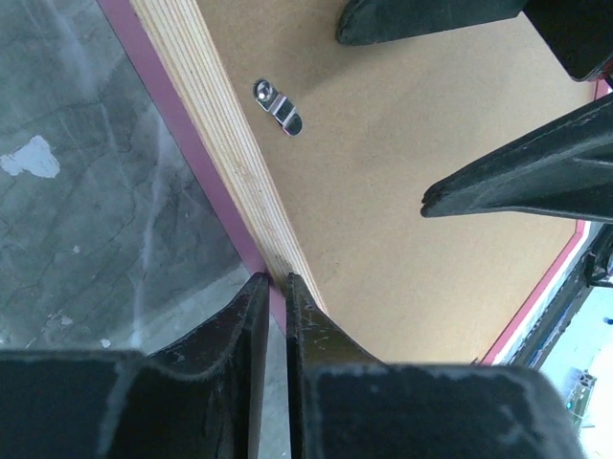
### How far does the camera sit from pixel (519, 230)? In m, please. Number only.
0.323

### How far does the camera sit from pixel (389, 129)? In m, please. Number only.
0.182

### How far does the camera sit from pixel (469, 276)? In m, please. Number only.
0.287

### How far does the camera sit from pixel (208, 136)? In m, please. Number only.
0.117

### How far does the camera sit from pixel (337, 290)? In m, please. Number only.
0.193

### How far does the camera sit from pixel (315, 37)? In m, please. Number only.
0.139

